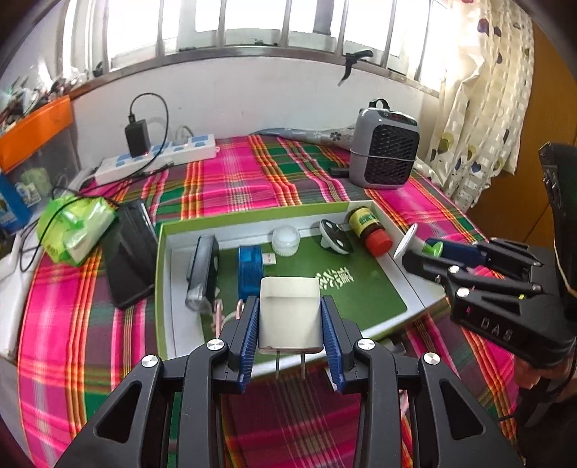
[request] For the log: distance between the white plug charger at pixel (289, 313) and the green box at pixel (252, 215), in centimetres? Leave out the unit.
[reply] 12.8
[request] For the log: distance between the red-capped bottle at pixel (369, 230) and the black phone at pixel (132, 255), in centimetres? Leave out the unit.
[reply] 25.9
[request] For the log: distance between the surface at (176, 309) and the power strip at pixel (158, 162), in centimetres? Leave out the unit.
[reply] 30.1
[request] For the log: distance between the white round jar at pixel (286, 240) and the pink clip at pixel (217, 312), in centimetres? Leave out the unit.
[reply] 9.5
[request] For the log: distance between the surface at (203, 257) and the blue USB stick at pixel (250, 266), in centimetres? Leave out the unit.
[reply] 4.1
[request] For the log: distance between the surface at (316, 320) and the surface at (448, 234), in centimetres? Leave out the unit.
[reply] 30.3
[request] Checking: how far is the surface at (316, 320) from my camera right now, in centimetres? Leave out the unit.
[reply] 10.8
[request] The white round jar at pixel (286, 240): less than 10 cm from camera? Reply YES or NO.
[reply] NO.
